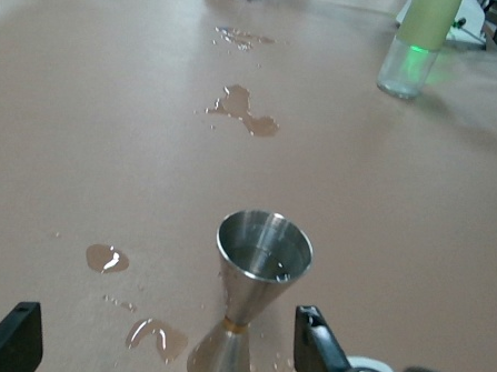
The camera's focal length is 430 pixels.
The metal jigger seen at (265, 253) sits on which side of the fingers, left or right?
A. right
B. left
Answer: A.
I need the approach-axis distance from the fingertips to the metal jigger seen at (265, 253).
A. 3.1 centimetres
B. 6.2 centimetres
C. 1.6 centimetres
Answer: B.
